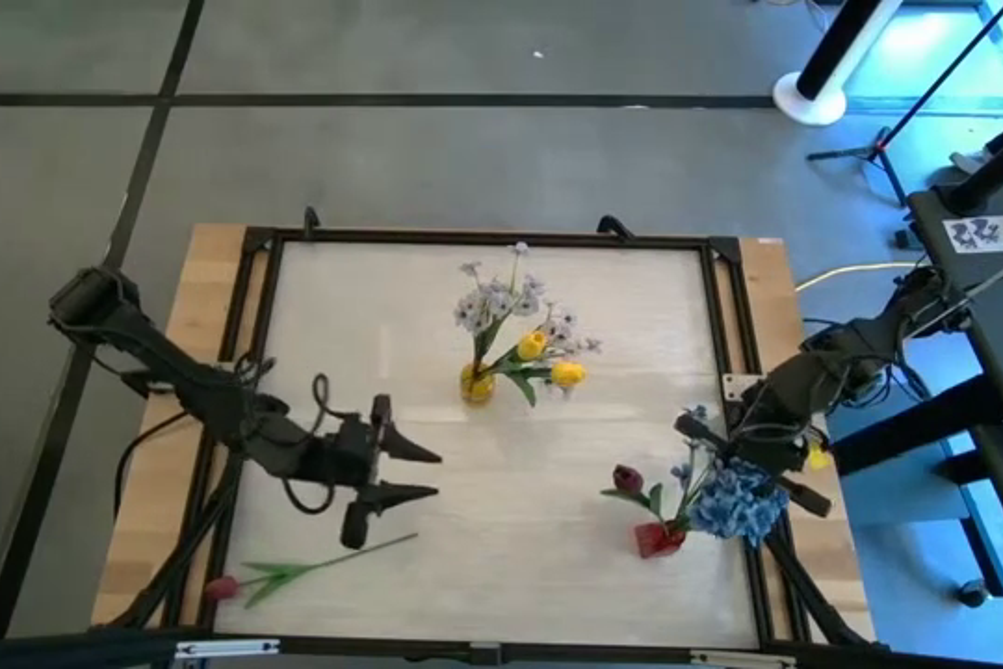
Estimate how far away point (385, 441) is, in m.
0.738
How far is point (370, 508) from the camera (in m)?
0.694
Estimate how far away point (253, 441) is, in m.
0.638
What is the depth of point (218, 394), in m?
0.715
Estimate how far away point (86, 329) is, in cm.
68.0
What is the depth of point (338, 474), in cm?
69.0
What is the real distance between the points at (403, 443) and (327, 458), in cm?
9.4
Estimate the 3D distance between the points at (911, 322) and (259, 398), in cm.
78.1
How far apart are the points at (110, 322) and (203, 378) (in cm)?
11.7
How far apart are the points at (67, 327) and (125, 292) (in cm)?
7.2
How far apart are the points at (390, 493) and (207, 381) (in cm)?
25.9
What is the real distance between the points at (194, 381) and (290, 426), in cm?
15.4
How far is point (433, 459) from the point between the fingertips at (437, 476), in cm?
2.2
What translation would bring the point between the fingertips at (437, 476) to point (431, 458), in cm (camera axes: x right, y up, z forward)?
-0.7, 2.2, 0.5
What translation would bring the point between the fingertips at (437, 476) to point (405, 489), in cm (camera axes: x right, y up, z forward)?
-3.6, -1.0, -2.4
